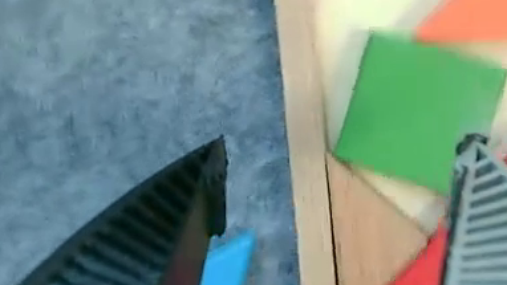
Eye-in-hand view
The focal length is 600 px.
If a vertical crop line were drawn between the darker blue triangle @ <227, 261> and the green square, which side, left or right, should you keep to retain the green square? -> right
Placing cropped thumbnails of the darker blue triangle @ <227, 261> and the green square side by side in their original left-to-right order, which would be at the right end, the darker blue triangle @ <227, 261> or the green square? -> the green square
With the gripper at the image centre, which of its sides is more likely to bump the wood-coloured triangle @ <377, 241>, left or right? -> right
